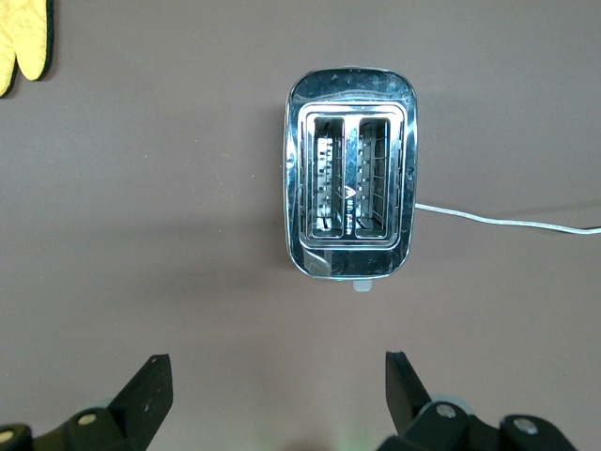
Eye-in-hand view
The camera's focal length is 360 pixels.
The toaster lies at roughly 421 millimetres from the camera.
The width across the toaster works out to 154 millimetres.
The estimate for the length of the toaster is 242 millimetres.
